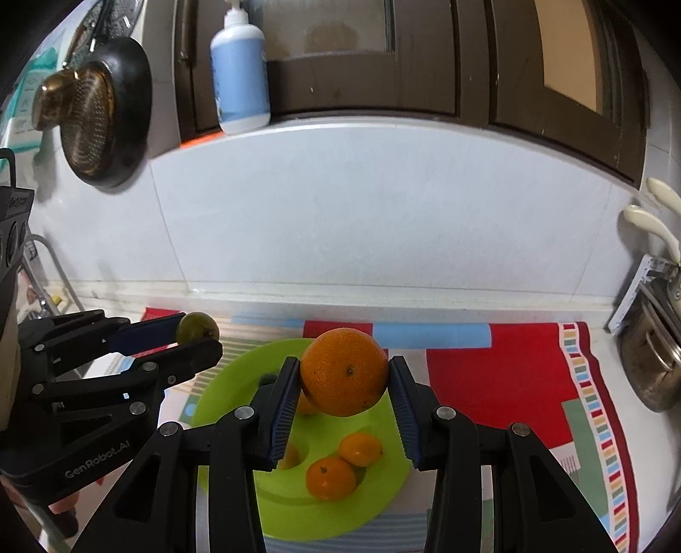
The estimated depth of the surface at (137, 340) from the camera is 0.117 metres.
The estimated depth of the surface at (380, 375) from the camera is 0.109 metres.
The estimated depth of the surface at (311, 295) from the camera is 0.324 metres.
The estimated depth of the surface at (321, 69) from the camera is 0.217 metres.
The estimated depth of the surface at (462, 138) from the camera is 0.197 metres.
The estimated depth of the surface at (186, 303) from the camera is 0.343 metres.
